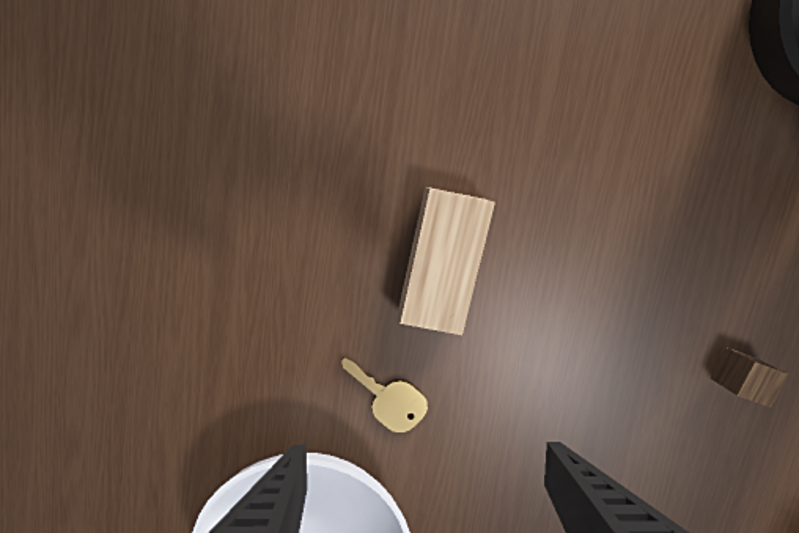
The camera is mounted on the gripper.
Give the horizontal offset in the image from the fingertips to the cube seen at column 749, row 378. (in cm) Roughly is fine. right: 17
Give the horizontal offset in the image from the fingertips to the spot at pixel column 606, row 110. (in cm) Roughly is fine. right: 10
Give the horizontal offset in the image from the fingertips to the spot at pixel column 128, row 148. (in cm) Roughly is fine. left: 14
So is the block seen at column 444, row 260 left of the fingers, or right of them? right
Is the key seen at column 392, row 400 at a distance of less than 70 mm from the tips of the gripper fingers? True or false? False.
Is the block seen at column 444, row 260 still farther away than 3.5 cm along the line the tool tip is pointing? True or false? True.
